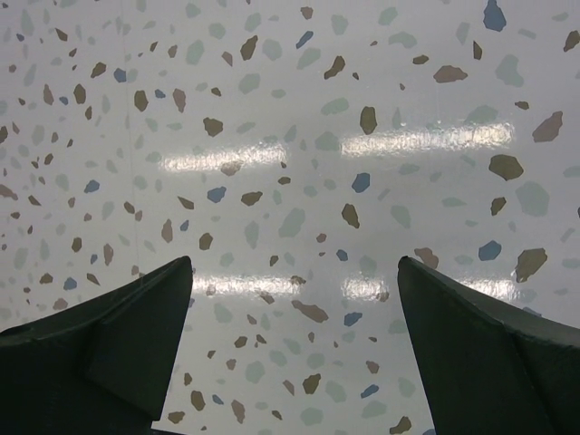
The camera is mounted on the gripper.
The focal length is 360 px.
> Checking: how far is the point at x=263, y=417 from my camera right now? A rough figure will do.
30cm.
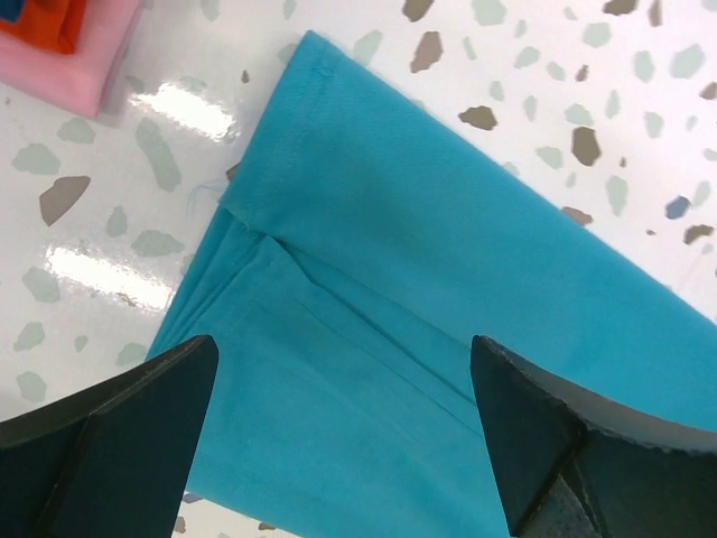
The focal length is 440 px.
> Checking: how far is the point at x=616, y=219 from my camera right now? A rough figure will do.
24cm.
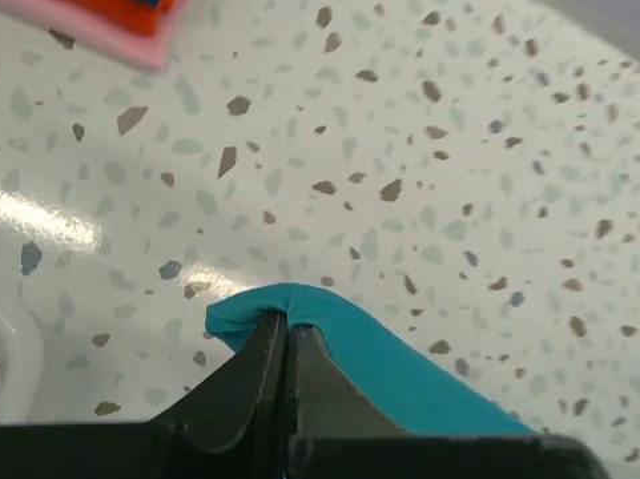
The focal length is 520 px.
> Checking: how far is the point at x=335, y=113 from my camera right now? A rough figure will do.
42cm.
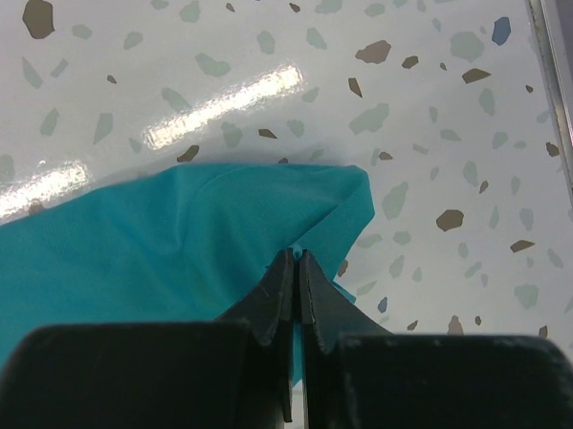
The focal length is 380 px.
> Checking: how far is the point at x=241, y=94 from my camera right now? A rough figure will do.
21cm.
